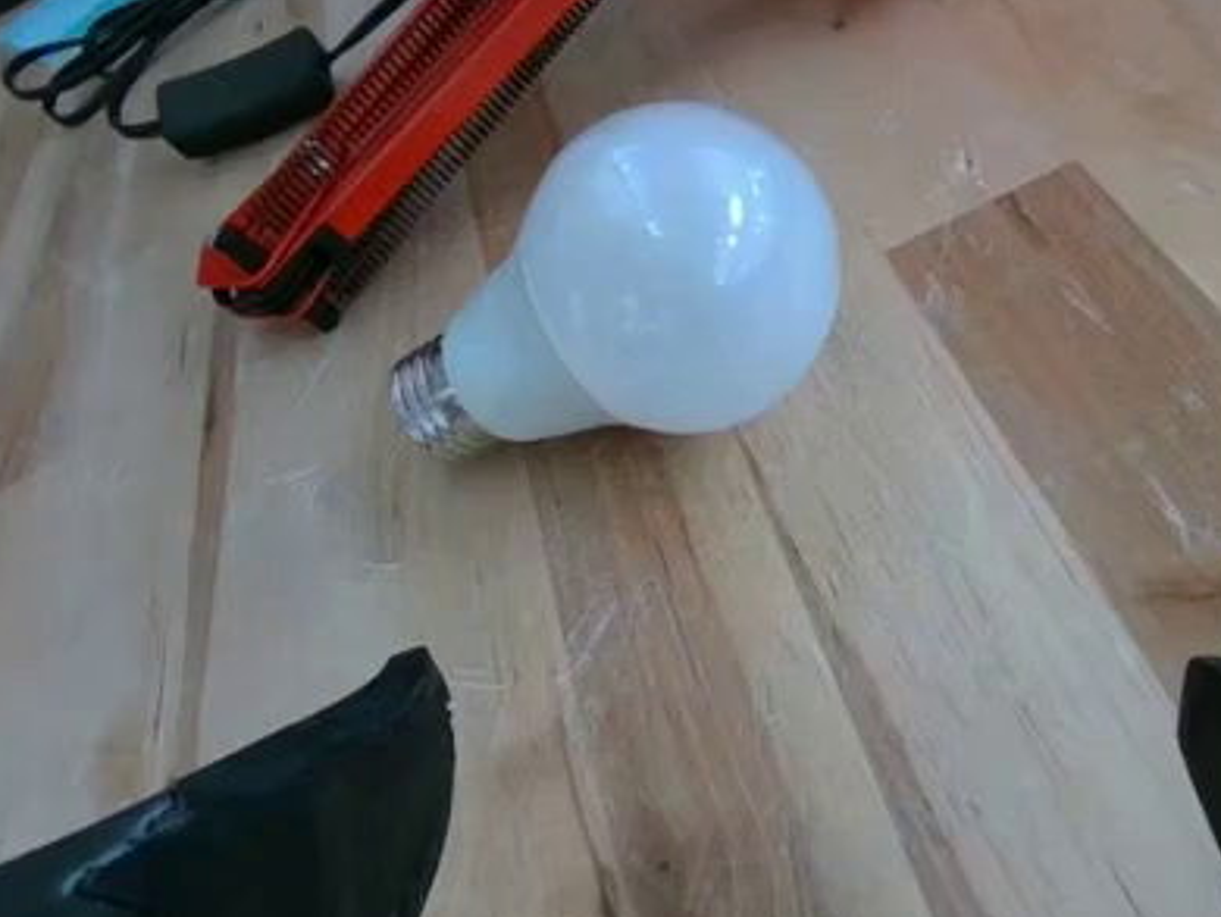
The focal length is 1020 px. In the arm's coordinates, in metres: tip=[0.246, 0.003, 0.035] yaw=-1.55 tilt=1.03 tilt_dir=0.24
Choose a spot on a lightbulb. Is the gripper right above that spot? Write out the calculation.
Lightbulb: pixel (646, 320)
Where the gripper would land: (915, 842)
Gap right in the image ≈ -0.027 m
Gap up in the image ≈ 0.075 m
Image right, in the arm's axes = (cos(yaw), sin(yaw)) = (cos(-1.55), sin(-1.55)) = (0.021, -1.000)
Image up, in the arm's axes = (-sin(yaw), cos(yaw)) = (1.000, 0.021)
Move = gap right · image right + gap up · image up = -0.027 · (0.021, -1.000) + 0.075 · (1.000, 0.021) = (0.074, 0.029) m
New position = tip + move = (0.246, 0.003) + (0.074, 0.029) = (0.320, 0.032) m
Length of the move = √(0.074² + 0.029²) = 0.079 m
Lined up (within 0.02 m)? 0.079 ≥ 0.02, so no
